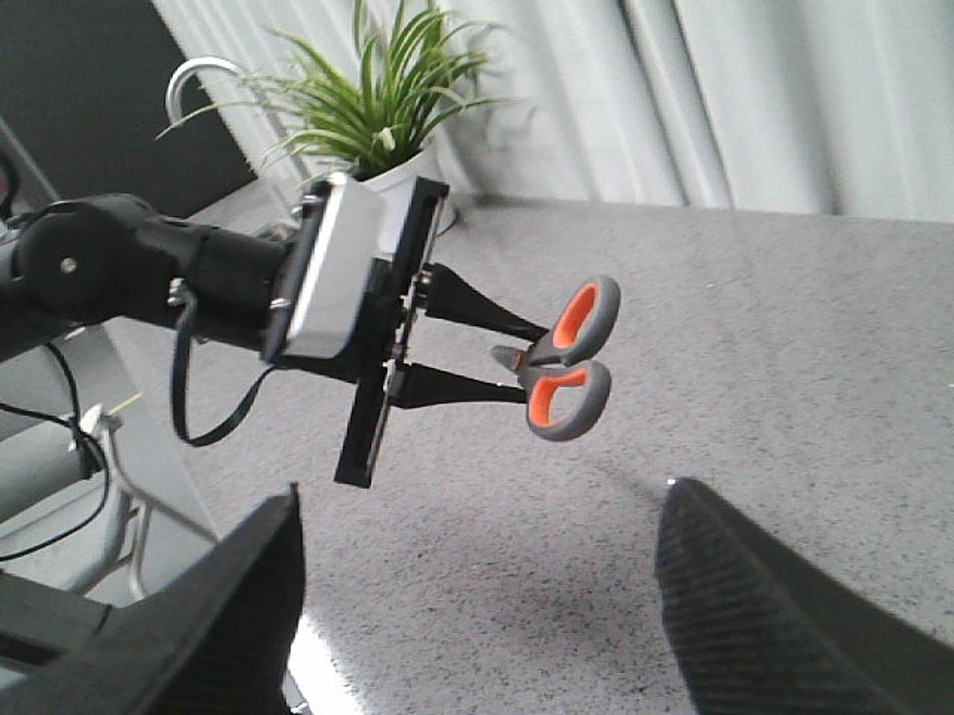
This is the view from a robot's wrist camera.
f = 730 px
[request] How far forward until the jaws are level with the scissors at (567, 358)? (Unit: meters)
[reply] 0.214
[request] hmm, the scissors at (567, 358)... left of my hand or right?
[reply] right
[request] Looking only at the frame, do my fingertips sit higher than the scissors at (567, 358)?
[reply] no
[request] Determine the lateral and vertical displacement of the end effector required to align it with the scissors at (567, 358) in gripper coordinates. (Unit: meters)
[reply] 0.041 right and 0.055 down
